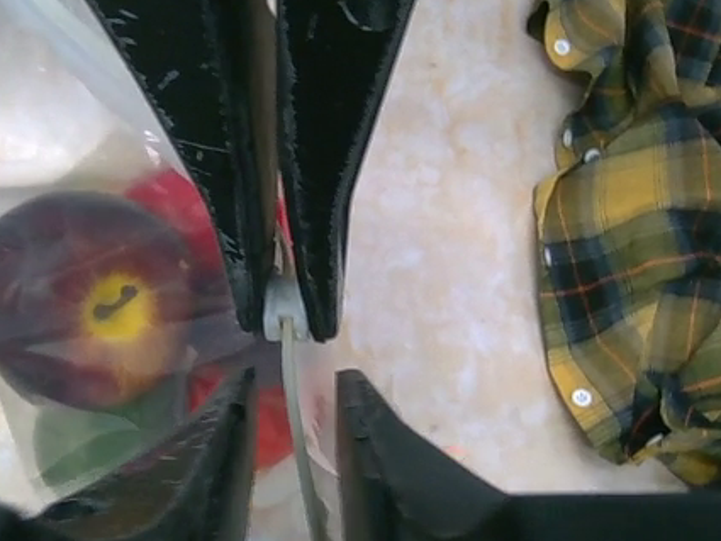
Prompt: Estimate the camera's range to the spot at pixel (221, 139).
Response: Approx. 9.7 cm

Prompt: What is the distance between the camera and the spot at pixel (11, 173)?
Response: Approx. 36.4 cm

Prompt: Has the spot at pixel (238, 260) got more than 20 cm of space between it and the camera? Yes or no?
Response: No

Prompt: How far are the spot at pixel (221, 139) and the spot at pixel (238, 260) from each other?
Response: Approx. 2.7 cm

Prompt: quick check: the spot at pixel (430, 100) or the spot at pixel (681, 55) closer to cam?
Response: The spot at pixel (430, 100)

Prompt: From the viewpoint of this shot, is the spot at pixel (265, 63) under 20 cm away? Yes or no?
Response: Yes

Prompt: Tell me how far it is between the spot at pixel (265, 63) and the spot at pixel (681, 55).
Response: Approx. 58.1 cm

